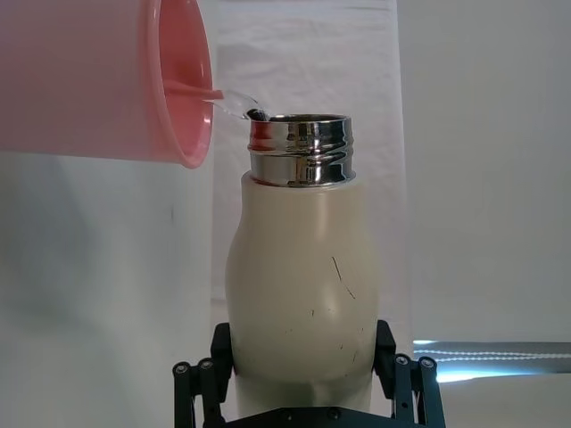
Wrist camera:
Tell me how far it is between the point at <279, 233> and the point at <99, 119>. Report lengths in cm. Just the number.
7.0
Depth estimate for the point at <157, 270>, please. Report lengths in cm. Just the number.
31.1
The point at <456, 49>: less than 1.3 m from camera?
Yes
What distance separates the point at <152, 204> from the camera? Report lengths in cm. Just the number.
30.1
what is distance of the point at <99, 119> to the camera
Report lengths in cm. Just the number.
11.1
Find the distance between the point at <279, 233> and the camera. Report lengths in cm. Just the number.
13.0
